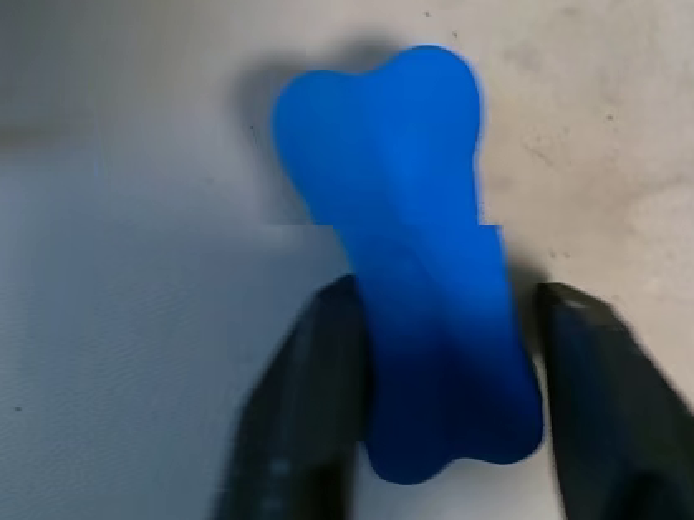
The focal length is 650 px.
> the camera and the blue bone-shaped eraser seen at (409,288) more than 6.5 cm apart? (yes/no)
Yes.
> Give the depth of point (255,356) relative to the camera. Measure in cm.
14.2 cm.
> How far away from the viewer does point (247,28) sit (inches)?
5.2 in.
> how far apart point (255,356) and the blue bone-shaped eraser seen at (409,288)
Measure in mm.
50 mm.
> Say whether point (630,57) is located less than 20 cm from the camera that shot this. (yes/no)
Yes.
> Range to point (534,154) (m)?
0.130 m.
